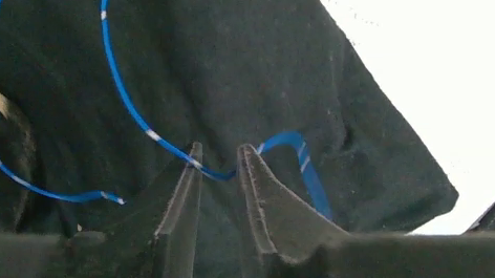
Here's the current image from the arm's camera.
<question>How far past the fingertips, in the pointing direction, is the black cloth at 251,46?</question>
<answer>55 mm</answer>
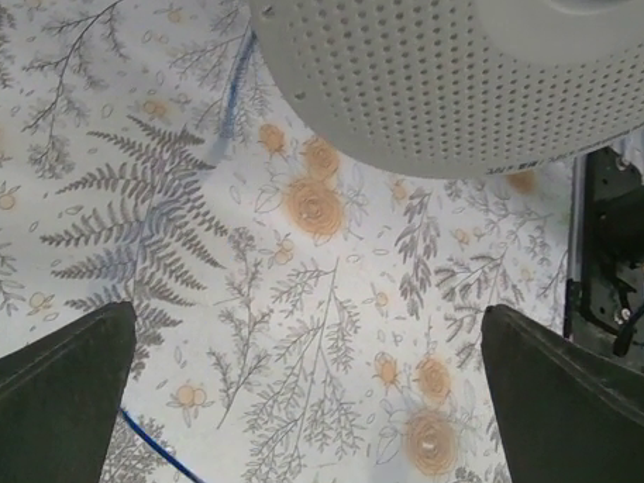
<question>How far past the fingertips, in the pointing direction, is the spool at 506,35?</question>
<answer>64 mm</answer>
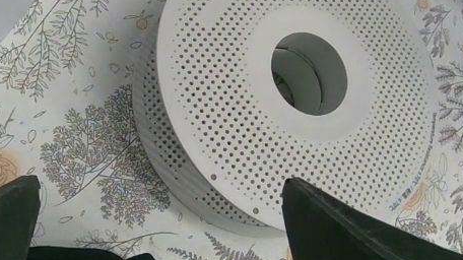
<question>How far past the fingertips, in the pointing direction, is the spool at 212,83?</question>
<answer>100 mm</answer>
